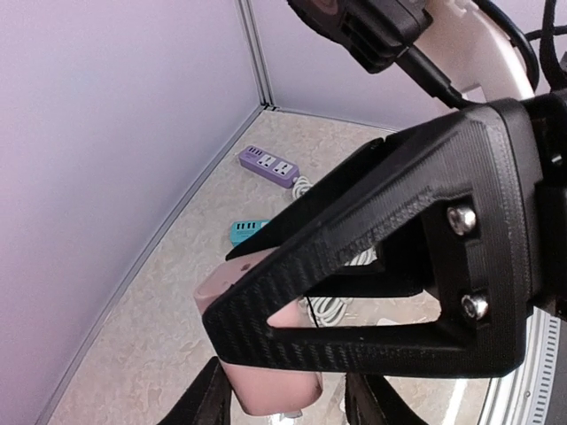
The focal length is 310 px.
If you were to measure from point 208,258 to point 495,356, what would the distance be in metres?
0.598

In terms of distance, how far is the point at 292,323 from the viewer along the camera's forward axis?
0.076 metres

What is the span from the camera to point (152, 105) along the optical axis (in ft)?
1.931

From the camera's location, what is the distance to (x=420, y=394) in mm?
393

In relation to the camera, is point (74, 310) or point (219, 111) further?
point (219, 111)

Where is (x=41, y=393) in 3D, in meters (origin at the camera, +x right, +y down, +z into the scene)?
(-0.517, 0.384, 0.442)

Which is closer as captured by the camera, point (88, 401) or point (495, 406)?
point (495, 406)

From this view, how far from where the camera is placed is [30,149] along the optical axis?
0.378 meters

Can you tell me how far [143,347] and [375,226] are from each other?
58.9 centimetres

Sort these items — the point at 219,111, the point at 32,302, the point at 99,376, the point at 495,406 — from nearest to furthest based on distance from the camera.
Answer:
the point at 495,406, the point at 32,302, the point at 99,376, the point at 219,111

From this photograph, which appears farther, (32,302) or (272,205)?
(272,205)

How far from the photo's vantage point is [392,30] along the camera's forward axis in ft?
0.256

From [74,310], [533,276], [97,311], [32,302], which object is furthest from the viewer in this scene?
[97,311]

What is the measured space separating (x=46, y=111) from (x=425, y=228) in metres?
0.551

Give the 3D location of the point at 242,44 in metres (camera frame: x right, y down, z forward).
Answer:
(-0.118, -0.469, 0.783)

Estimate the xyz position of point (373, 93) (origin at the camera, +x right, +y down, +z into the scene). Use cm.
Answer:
(24.3, -32.7, 79.2)

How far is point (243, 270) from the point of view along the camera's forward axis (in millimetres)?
95

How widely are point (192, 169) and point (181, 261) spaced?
251 millimetres

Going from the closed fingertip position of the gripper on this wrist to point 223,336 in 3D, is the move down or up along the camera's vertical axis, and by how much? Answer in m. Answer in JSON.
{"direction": "up", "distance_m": 0.019}

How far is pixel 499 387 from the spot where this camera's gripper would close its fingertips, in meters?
0.493

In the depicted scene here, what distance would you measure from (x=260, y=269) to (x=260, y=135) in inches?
31.19

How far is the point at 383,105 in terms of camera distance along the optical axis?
2.651 feet

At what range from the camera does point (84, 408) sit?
43.9 cm

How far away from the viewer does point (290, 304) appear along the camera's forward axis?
76mm

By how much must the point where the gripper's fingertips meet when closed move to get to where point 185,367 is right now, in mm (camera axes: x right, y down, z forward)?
(-173, 219, 387)

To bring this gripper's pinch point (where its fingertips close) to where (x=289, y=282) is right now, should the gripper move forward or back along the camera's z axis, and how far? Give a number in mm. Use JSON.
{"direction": "back", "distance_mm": 24}

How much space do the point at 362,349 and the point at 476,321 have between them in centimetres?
2.7
